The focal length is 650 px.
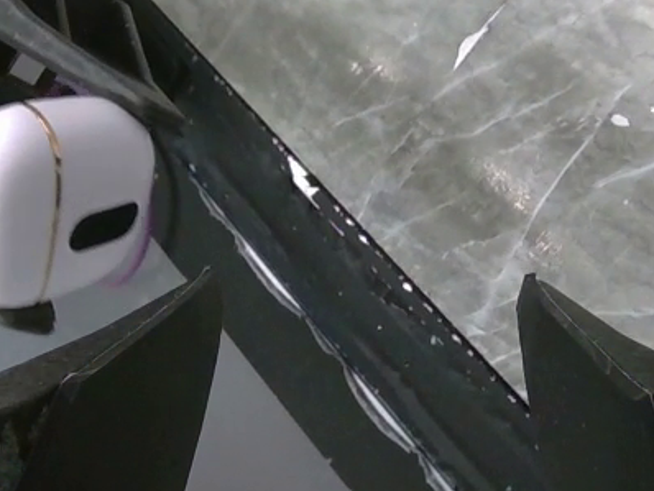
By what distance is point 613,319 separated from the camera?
0.963ft

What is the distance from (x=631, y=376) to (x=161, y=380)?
0.076 meters

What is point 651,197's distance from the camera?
281mm

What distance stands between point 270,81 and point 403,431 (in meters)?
0.223

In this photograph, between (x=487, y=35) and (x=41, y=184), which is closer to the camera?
(x=41, y=184)

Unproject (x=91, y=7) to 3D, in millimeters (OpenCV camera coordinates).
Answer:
(-74, -75, 207)

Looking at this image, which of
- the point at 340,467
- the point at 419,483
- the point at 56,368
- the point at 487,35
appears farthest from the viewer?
the point at 340,467

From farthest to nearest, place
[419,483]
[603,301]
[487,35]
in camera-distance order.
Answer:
1. [419,483]
2. [487,35]
3. [603,301]

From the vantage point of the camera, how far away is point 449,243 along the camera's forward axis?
1.114ft

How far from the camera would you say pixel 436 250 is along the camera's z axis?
1.130 feet

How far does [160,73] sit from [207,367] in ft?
1.132

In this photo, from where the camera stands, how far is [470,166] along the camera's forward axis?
1.083 ft

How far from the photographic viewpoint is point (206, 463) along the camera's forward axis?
447mm

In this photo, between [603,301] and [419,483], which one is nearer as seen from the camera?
[603,301]

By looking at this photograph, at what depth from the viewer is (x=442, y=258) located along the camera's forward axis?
342mm

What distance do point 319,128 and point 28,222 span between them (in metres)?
0.253

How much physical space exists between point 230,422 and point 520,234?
0.229 m

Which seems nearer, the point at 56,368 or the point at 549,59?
the point at 56,368

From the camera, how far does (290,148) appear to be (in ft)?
1.301

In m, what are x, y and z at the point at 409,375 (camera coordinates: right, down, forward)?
(0.046, 0.071, 0.355)

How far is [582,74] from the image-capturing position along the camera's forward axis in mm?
294

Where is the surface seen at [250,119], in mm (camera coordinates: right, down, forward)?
(-47, -80, 412)

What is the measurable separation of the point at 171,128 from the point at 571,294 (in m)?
0.217
